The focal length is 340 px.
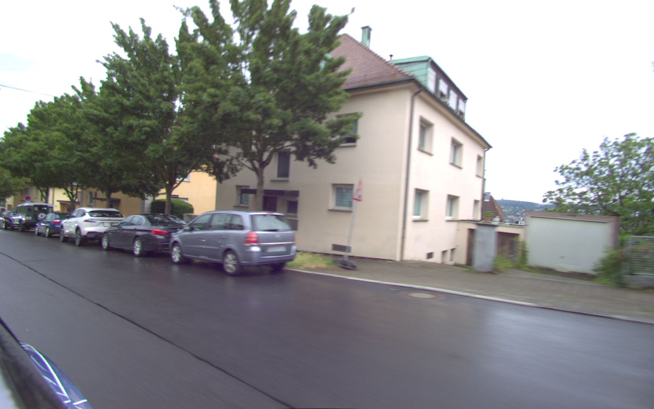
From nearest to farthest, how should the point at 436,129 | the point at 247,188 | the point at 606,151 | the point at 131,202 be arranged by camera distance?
the point at 436,129
the point at 247,188
the point at 131,202
the point at 606,151

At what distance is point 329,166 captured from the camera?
14.7 metres

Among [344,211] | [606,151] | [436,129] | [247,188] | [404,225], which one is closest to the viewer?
[404,225]

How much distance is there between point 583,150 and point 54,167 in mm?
42049

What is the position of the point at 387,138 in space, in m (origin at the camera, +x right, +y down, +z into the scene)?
(2.53, -2.43, 13.14)

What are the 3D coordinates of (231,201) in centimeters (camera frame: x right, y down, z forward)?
(-500, -10, 1869)

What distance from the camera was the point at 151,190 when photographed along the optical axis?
2173 cm

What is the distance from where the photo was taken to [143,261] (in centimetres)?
1092

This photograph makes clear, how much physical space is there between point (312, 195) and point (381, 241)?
3878mm

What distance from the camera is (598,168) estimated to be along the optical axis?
29.0 metres

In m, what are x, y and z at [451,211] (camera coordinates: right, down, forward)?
(7.40, 0.44, 19.44)

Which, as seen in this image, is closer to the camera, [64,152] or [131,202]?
[64,152]

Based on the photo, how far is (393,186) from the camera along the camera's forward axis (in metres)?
12.9

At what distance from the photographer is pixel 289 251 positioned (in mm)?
8797

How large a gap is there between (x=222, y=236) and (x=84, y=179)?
67.6 feet

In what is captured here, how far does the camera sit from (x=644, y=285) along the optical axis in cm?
803

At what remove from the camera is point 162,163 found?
53.1 feet

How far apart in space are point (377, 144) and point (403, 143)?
3.65 ft

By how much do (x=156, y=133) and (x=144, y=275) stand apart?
5694 millimetres

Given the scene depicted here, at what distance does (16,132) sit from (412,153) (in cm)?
3393

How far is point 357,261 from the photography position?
1297 centimetres

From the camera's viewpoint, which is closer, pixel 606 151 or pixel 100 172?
pixel 100 172

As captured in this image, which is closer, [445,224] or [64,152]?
[445,224]
